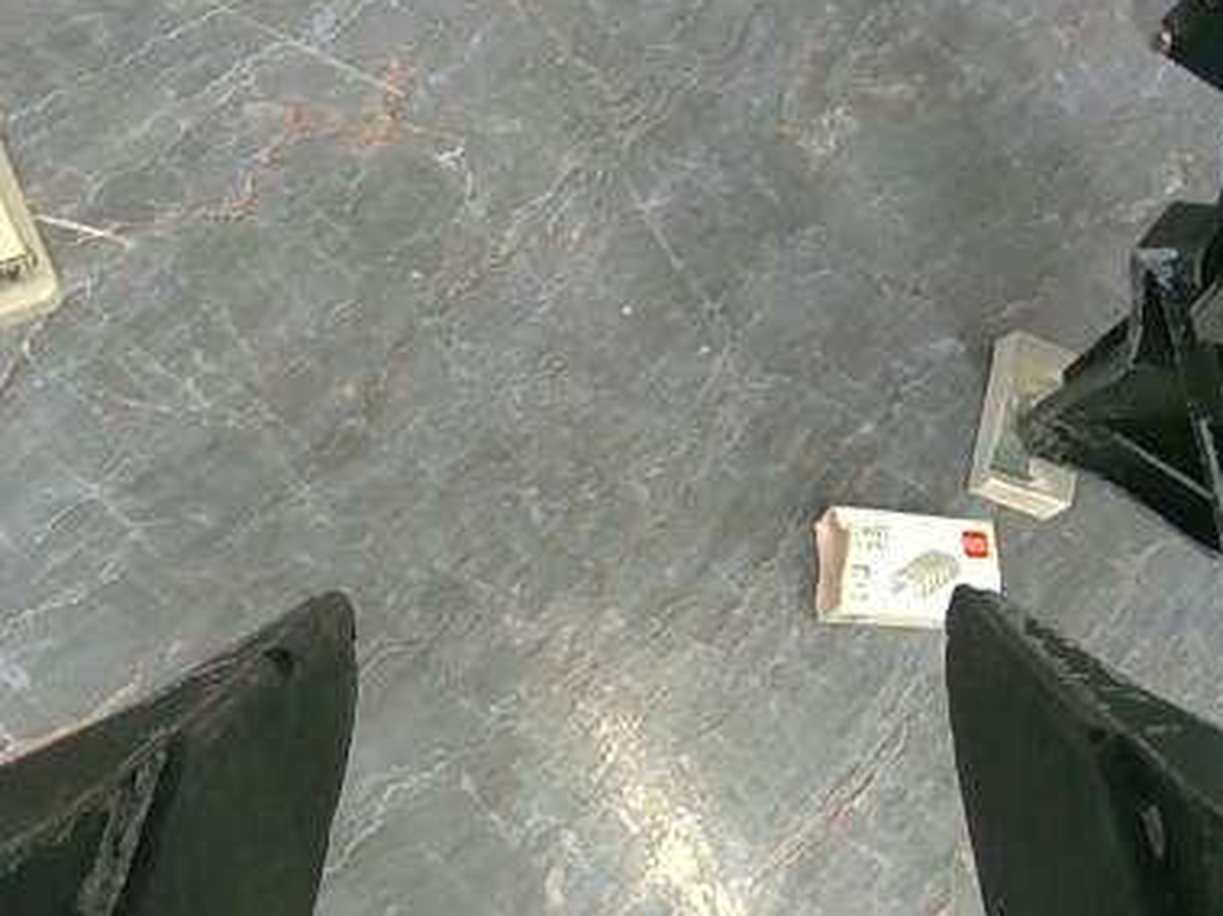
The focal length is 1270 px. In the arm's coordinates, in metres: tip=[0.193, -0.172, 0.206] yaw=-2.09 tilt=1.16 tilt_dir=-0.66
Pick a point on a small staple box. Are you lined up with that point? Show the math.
Small staple box: at (892, 569)
Spot straight below the gripper: (427, 730)
Gap right in the picture ≈ 0.129 m
Gap up in the picture ≈ 0.046 m
Picture right, in the arm's axes = (cos(yaw), sin(yaw)) = (cos(-2.09), sin(-2.09)) = (-0.496, -0.868)
Picture up, in the arm's axes = (-sin(yaw), cos(yaw)) = (0.868, -0.496)
Move = gap right × picture right + gap up × picture up = 0.129 × (-0.496, -0.868) + 0.046 × (0.868, -0.496) = (-0.024, -0.135) m
Target = tip + move = (0.193, -0.172) + (-0.024, -0.135) = (0.169, -0.307) m
Distance to move = √((-0.024)² + (-0.135)²) = 0.137 m
Lined up (within 0.02 m)? 0.137 ≥ 0.02, so no
